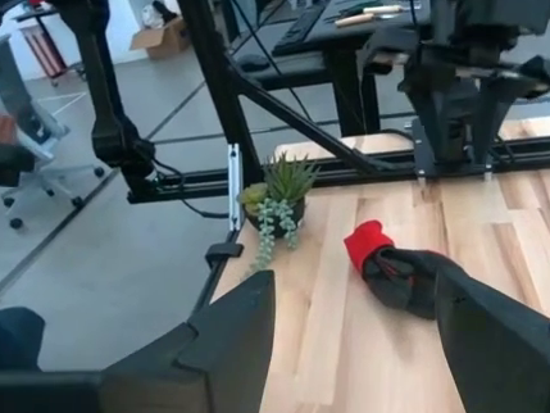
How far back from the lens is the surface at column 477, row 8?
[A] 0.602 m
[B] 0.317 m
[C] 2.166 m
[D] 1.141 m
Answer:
[B] 0.317 m
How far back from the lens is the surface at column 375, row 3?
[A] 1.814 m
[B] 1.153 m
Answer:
[B] 1.153 m
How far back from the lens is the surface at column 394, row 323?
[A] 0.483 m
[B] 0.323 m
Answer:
[A] 0.483 m
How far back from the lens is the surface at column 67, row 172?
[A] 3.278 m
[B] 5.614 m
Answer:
[A] 3.278 m
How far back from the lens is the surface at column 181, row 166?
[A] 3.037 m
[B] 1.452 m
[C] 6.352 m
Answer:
[A] 3.037 m
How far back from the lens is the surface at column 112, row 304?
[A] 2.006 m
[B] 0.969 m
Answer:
[A] 2.006 m
